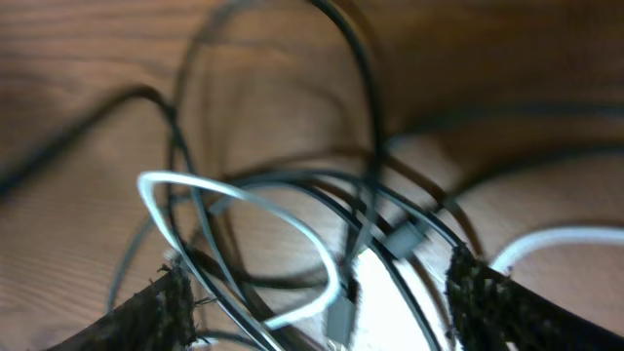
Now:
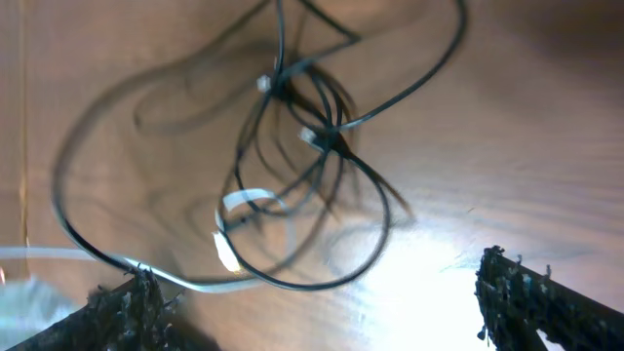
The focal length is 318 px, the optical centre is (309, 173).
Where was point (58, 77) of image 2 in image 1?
out of view
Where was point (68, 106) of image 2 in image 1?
out of view
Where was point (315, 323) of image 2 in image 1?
out of view
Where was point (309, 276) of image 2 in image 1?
out of view
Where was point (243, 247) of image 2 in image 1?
out of view
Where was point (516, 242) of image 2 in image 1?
out of view
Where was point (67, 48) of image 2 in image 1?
out of view
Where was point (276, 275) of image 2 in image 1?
out of view
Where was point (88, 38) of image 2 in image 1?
out of view
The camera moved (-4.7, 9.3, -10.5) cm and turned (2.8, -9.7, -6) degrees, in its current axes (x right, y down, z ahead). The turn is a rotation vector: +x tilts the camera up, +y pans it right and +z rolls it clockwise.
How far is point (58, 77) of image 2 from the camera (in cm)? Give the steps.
Same point in image 1: out of view, so can't triangulate
Estimated depth ≈ 61.7 cm
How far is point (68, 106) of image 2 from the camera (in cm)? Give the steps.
Same point in image 1: out of view, so can't triangulate
Estimated depth ≈ 59.8 cm
